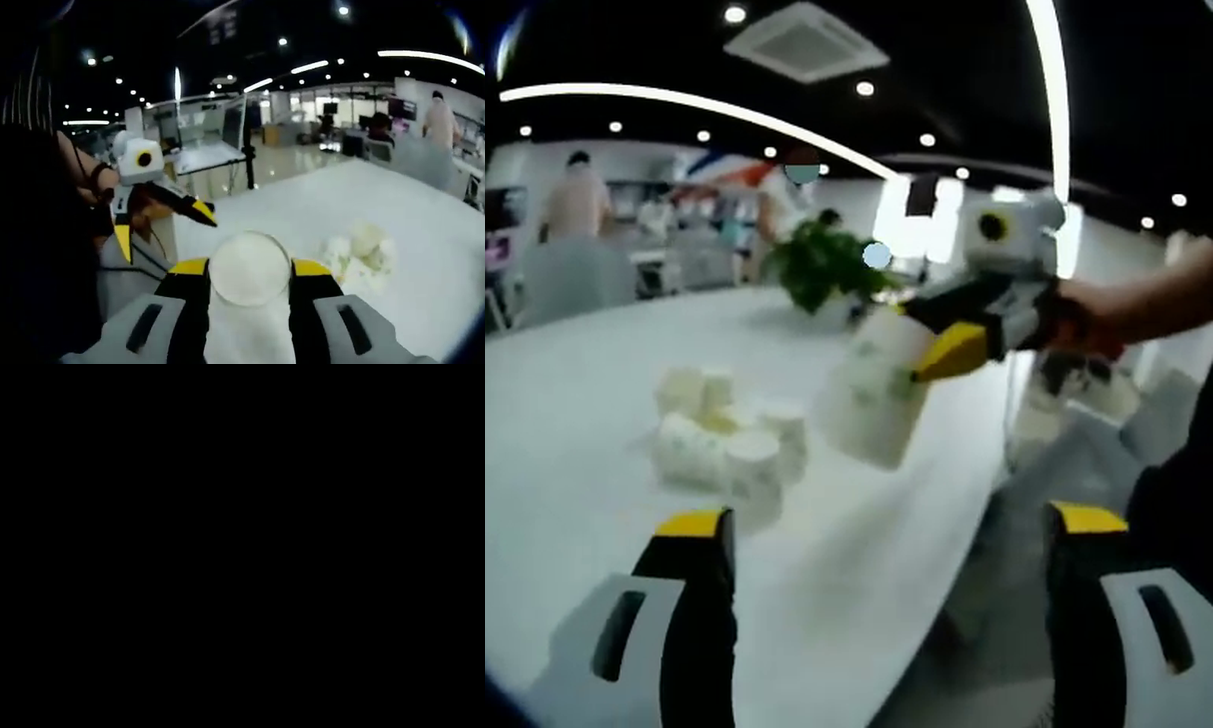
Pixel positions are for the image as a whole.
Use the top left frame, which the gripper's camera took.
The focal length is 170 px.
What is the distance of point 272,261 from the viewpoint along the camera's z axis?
0.307 feet

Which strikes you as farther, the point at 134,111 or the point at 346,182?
the point at 134,111

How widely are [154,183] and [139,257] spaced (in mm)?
164

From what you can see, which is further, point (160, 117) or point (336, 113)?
point (160, 117)

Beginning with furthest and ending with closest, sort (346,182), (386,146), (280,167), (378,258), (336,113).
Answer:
(336,113)
(280,167)
(386,146)
(346,182)
(378,258)

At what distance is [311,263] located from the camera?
9.3 cm

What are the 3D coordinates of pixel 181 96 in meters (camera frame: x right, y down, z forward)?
(-2.071, -2.951, 4.918)

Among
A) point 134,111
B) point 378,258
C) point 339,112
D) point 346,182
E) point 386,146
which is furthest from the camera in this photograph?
point 134,111

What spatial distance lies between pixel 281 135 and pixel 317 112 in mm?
1495

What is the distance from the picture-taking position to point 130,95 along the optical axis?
160.63 inches

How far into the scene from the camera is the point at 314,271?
8.4 centimetres

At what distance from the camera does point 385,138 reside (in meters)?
1.361

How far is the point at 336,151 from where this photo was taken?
4.218 m

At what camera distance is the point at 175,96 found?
474.2 centimetres

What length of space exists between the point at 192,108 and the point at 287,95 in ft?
10.647

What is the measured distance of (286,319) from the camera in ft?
0.665

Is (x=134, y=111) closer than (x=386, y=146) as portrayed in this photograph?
No

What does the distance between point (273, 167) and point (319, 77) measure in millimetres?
3796

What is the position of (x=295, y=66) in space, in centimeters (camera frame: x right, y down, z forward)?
(148.7, -335.4, 378.2)

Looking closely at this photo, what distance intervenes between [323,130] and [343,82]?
190.2cm

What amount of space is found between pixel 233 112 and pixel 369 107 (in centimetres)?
521.7

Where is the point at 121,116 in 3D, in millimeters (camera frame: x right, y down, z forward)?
(-4561, -2499, 4726)

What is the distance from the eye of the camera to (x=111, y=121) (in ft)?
15.019
